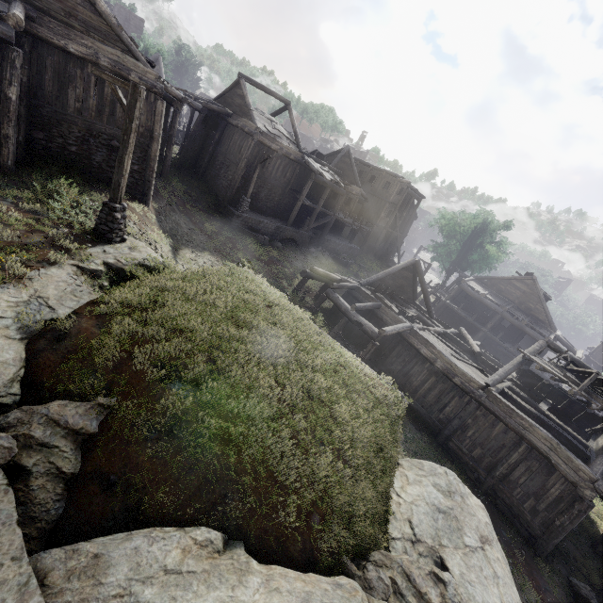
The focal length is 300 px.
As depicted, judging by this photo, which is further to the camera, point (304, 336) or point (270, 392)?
point (304, 336)

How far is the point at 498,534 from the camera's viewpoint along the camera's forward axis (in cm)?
1168

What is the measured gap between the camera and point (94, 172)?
14164 mm

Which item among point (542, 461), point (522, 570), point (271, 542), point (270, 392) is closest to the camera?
point (271, 542)

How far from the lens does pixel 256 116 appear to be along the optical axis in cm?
2322

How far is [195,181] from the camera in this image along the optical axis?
84.8 feet

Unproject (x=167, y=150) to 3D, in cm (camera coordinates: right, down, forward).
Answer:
(-876, -987, 1967)

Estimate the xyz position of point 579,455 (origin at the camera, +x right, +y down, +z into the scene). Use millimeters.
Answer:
(12207, 6754, 13219)

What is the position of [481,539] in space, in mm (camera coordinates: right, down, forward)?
(5610, 7397, 9375)

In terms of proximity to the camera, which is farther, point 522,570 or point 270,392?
point 522,570

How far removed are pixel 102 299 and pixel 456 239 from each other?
43.7m

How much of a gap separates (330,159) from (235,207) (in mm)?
16978

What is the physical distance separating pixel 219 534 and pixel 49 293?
645 centimetres

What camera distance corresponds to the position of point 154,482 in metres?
5.24

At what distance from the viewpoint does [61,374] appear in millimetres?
5988

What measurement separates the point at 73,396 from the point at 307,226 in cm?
2468

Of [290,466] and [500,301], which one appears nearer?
[290,466]

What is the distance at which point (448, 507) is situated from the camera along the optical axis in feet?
32.1

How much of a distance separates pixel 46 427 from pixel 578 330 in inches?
3429

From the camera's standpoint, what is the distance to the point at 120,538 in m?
4.38

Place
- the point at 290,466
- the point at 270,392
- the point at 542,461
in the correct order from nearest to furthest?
the point at 290,466
the point at 270,392
the point at 542,461

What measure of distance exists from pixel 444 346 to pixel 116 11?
6529cm

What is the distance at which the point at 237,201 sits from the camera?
81.8 feet
